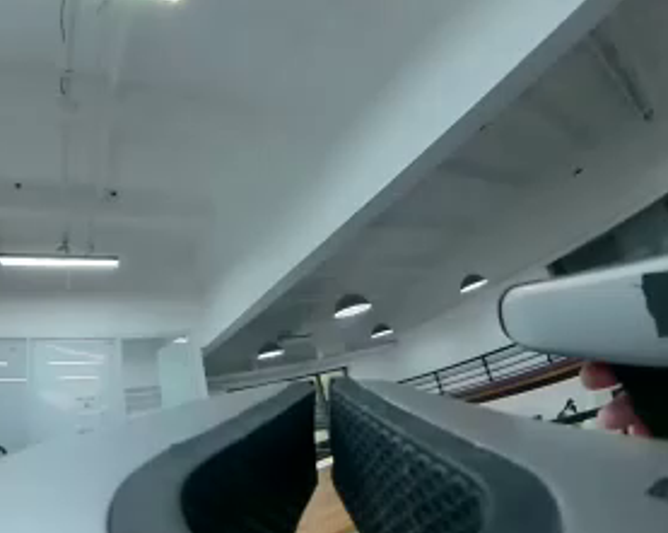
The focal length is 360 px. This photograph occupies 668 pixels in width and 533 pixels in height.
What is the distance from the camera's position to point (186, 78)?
2551 millimetres

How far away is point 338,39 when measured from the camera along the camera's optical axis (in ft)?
7.312

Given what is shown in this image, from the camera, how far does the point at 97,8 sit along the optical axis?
1782 millimetres

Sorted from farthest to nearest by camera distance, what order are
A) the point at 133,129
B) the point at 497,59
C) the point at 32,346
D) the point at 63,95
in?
the point at 32,346 > the point at 133,129 > the point at 63,95 > the point at 497,59

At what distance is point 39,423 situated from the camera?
10.437ft

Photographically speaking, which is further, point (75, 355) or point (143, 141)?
point (75, 355)

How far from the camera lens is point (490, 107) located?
154.0 centimetres

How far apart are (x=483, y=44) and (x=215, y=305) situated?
3417 millimetres

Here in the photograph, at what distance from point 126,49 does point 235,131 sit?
127.0 centimetres

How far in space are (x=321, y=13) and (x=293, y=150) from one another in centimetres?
107.9

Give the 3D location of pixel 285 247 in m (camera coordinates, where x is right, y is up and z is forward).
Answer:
(-0.365, 0.143, 2.731)

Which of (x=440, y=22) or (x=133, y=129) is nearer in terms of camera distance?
(x=440, y=22)

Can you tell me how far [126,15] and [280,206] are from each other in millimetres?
1822

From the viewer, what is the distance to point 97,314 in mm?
3965

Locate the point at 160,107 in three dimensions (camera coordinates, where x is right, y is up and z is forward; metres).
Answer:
(-1.503, 1.344, 2.738)

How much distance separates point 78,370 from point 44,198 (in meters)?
1.990

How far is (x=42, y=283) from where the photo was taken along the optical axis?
11.903 feet

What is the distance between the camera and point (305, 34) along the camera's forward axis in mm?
2437

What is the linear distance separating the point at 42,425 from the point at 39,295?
147.8 cm

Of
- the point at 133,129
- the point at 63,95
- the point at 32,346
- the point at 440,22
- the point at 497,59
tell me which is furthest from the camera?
the point at 32,346

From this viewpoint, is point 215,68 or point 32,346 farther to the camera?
point 32,346

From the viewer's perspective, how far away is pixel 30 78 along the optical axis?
2.060 m

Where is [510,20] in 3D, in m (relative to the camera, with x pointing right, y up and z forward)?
(0.806, 1.075, 1.310)
